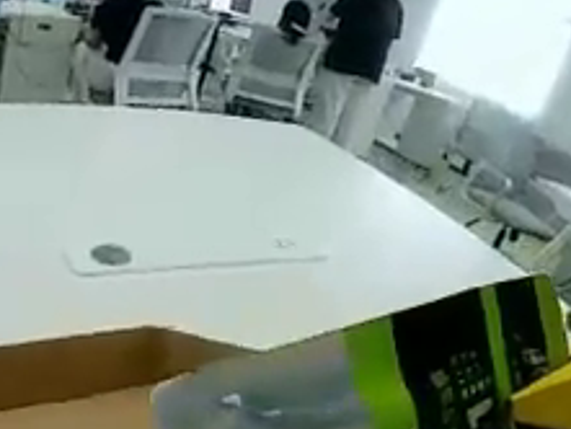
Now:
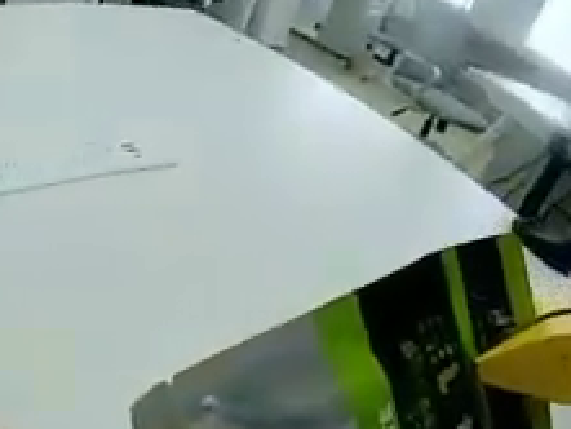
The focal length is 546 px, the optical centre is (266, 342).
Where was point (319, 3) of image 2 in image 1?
[399, 114]
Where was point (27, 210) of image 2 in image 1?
[216, 279]
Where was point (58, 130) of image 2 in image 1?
[223, 223]
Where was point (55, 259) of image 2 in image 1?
[244, 315]
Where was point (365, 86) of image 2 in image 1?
[443, 196]
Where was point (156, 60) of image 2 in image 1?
[282, 172]
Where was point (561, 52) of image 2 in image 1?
out of view
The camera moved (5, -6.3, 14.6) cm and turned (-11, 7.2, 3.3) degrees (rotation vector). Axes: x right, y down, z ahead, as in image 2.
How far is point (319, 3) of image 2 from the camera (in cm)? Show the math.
In image 1: (399, 114)
Lens distortion: too large to triangulate
Depth ≈ 387.3 cm
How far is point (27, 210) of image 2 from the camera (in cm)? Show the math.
In image 1: (216, 279)
Lens distortion: too large to triangulate
Depth ≈ 35.4 cm
